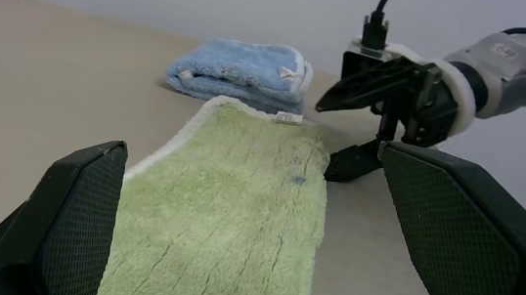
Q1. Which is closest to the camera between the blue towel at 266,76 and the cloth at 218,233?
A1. the cloth

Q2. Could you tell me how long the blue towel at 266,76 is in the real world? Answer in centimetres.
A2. about 13.0 centimetres

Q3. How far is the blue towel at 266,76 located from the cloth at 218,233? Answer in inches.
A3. about 7.8 inches

